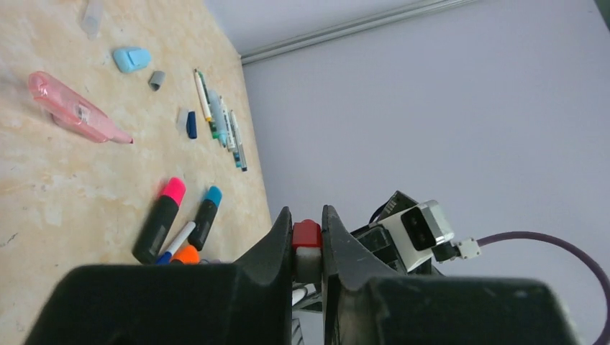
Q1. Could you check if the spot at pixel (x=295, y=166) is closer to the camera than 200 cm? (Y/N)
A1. Y

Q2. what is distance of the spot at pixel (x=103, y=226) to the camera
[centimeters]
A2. 25.8 cm

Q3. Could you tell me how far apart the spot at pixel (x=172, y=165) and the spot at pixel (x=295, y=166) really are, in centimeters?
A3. 47.5 cm

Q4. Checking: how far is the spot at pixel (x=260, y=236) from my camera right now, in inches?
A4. 25.7 in

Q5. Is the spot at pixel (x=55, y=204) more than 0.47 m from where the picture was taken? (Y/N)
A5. N

